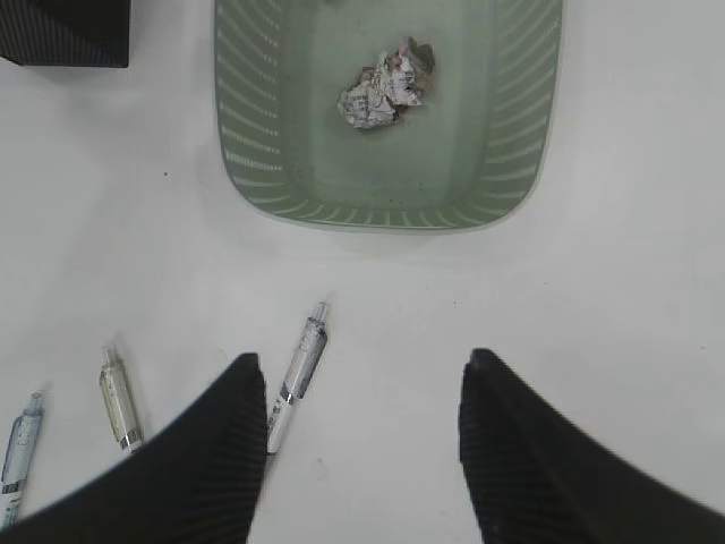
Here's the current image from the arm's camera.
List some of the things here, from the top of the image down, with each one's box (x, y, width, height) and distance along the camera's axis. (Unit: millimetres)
1. green plastic bin: [215, 0, 348, 231]; 331 mm
2. black box: [0, 0, 130, 67]; 290 mm
3. crumpled wrapper: [338, 37, 97, 92]; 314 mm
4. pen: [267, 303, 62, 157]; 335 mm
5. pen: [100, 345, 43, 109]; 340 mm
6. pen: [0, 392, 44, 137]; 344 mm

